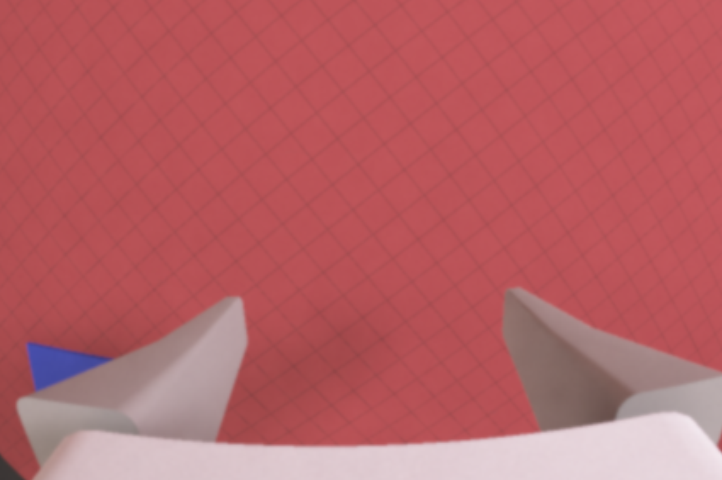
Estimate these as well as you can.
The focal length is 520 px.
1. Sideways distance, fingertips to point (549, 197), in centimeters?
Right: 6.6 cm.
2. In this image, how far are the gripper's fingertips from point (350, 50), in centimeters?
About 9.0 cm.
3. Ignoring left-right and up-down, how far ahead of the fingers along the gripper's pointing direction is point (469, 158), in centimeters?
About 4.0 cm.
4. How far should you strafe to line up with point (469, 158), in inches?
Right: 1.4 in.
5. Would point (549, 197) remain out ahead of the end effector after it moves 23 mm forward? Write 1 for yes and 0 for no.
1
